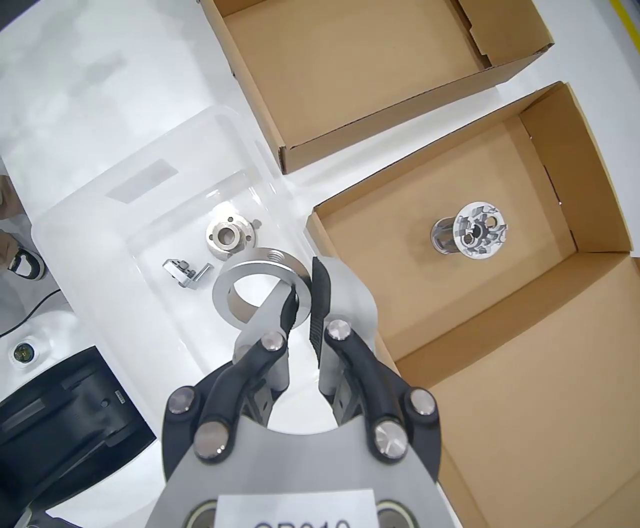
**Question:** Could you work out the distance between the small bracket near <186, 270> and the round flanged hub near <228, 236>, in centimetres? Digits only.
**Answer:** 6.2

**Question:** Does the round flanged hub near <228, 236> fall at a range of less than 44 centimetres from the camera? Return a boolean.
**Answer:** true

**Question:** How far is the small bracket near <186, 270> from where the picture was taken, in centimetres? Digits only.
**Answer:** 27.8

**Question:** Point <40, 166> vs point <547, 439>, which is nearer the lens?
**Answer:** point <547, 439>

